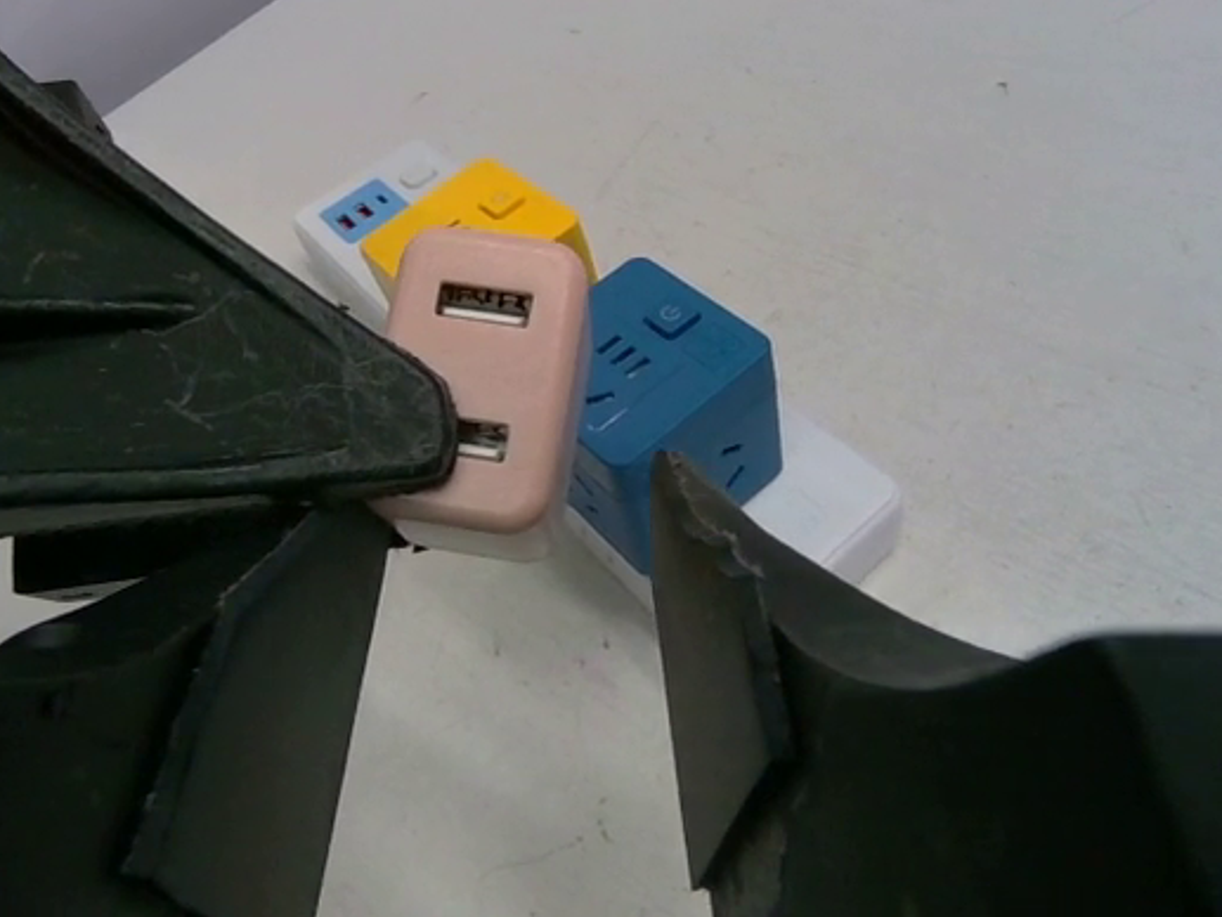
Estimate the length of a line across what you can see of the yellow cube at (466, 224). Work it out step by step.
Real span ≈ 7.3 cm
Edge pixels: (375, 232), (578, 216)
Span in pixels = √((578 - 375)² + (232 - 216)²) = 204 px
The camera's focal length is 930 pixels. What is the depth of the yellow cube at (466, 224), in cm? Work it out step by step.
Depth = focal length × real span / span in pixels = 930 × 7.3 / 204 = 33.3 cm
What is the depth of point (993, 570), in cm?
28.8
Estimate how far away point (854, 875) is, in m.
0.058
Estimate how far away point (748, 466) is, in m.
0.277
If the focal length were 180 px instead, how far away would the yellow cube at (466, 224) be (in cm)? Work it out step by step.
Depth = focal length × real span / span in pixels = 180 × 7.3 / 204 = 6.4 cm
